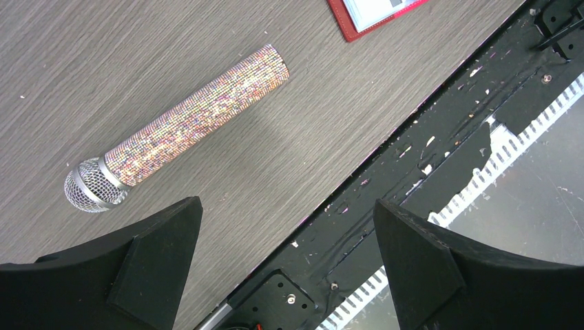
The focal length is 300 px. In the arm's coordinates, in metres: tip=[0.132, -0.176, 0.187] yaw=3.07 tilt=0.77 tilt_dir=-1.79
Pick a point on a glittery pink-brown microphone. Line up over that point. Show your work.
Glittery pink-brown microphone: pixel (100, 181)
Spot straight below the gripper: (265, 164)
Error right in the image: about -0.146 m
Error up in the image: about -0.007 m
Image right, in the arm's axes = (cos(yaw), sin(yaw)) = (cos(3.07), sin(3.07)) = (-0.997, 0.072)
Image up, in the arm's axes = (-sin(yaw), cos(yaw)) = (-0.072, -0.997)
Move = error right * image right + error up * image up = -0.146 * (-0.997, 0.072) + (-0.007) * (-0.072, -0.997) = (0.146, -0.004) m
New position = tip + move = (0.132, -0.176) + (0.146, -0.004) = (0.278, -0.180) m
Distance to move = sqrt(0.146^2 + (-0.004)^2) = 0.146 m
Lined up already (within 0.02 m)? 0.146 >= 0.02, so no
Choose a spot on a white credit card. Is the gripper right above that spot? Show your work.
White credit card: pixel (363, 17)
Spot straight below the gripper: (265, 164)
Error right in the image: about 0.102 m
Error up in the image: about 0.154 m
Image right, in the arm's axes = (cos(yaw), sin(yaw)) = (cos(3.07), sin(3.07)) = (-0.997, 0.072)
Image up, in the arm's axes = (-sin(yaw), cos(yaw)) = (-0.072, -0.997)
Move = error right * image right + error up * image up = 0.102 * (-0.997, 0.072) + 0.154 * (-0.072, -0.997) = (-0.113, -0.146) m
New position = tip + move = (0.132, -0.176) + (-0.113, -0.146) = (0.019, -0.322) m
Distance to move = sqrt((-0.113)^2 + (-0.146)^2) = 0.185 m
Lined up (within 0.02 m)? 0.185 >= 0.02, so no
